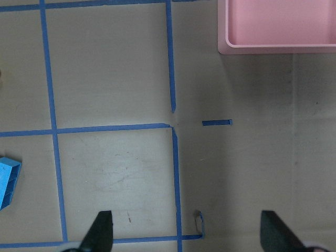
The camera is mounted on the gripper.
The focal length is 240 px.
- What's the approach-axis offset to the blue block at [8, 181] from the fingertips, in centimetres? Leave out the unit.
= 29.8
- The blue block at [8, 181] is to the right of the end effector, true? Write 1 for yes and 0 for no.
= 0
